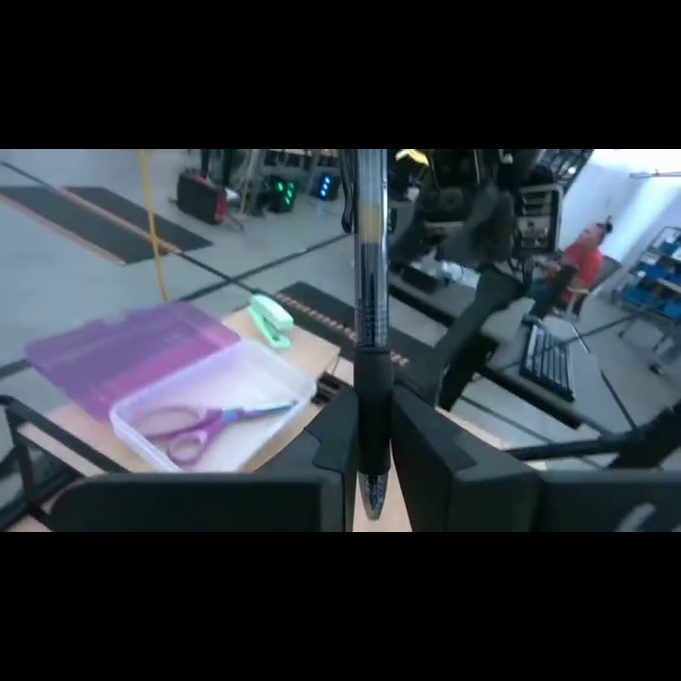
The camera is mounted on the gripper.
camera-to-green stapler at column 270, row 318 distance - 0.6 m
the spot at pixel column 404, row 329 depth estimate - 2.9 m
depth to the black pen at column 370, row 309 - 0.1 m
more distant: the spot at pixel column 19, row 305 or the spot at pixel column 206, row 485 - the spot at pixel column 19, row 305
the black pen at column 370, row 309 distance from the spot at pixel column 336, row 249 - 4.3 m
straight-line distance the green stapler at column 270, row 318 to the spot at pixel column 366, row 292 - 0.5 m
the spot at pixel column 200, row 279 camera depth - 2.7 m
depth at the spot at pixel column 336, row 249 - 4.3 m
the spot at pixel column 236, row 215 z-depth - 4.1 m
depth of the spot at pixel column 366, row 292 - 0.1 m
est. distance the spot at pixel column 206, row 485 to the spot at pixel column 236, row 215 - 4.6 m
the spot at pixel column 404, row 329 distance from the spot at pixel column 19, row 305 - 2.5 m
